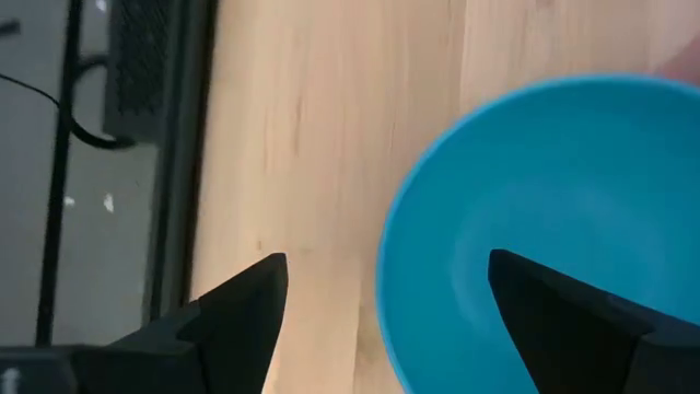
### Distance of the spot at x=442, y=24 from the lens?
18.3 centimeters.

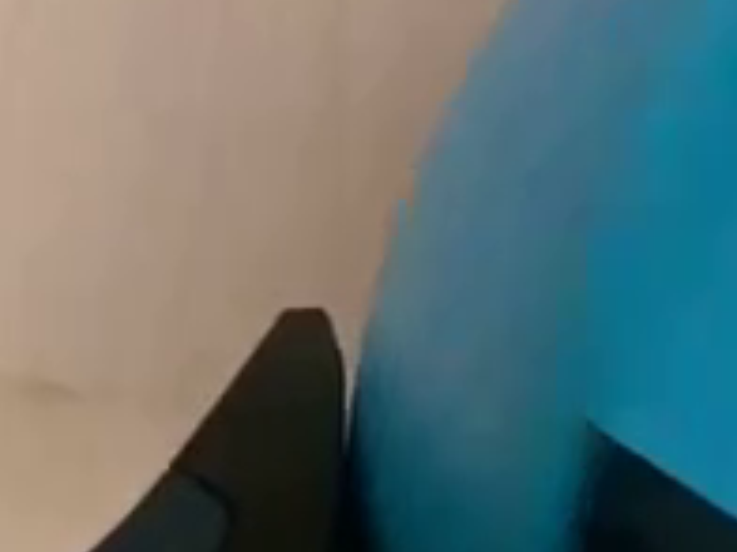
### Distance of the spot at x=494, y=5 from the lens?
14.1 centimeters.

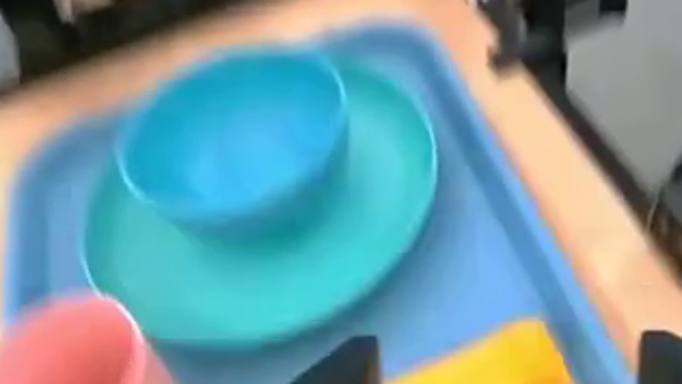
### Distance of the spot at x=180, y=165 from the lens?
51.0 centimeters.

